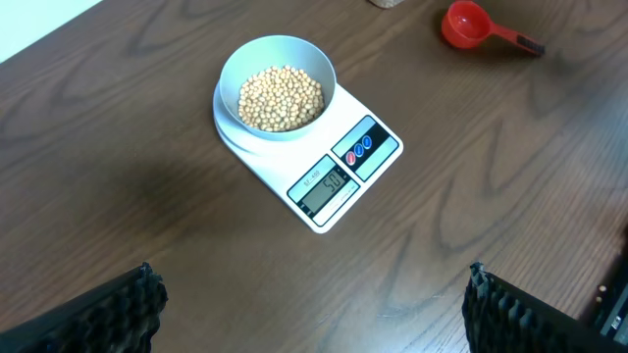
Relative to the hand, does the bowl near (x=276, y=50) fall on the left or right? Left
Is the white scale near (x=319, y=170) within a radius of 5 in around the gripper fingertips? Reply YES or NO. NO
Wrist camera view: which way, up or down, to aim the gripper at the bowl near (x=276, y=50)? Up
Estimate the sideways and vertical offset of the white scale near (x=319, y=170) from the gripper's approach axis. 0.1 in right, 3.2 in down
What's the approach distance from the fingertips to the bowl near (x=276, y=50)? 12.2 in
